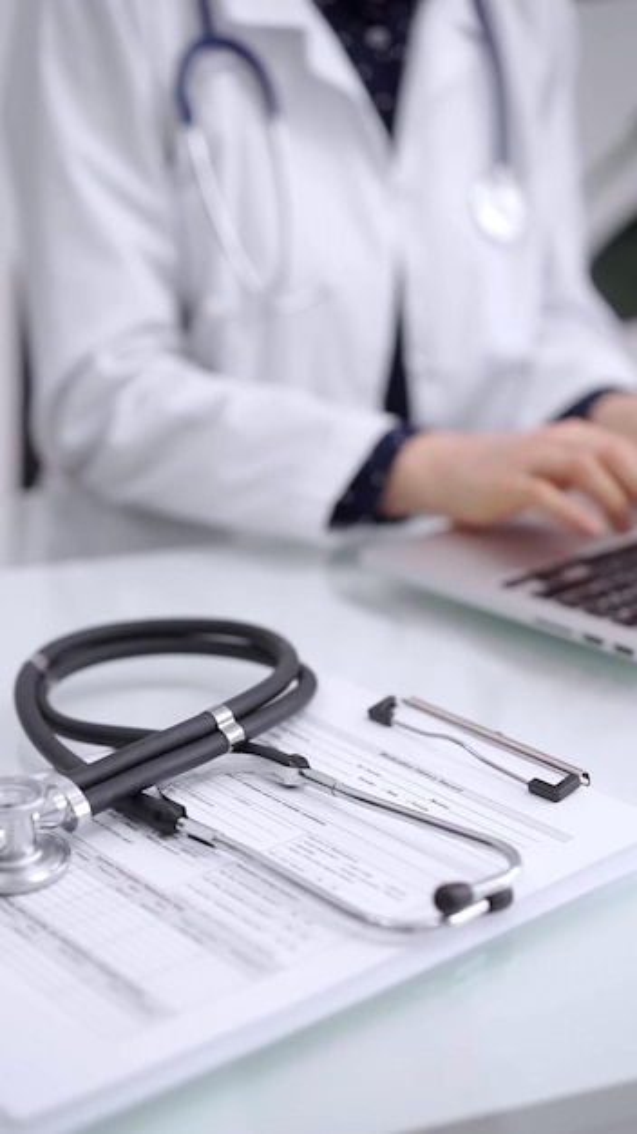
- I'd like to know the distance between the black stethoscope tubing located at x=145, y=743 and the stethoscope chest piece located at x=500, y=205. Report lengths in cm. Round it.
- 78 centimeters.
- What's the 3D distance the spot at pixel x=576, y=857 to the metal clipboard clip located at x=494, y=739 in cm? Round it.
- 11 centimeters.
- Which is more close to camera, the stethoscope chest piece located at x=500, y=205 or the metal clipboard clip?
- The metal clipboard clip.
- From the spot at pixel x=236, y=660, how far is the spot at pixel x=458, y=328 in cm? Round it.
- 55 centimeters.
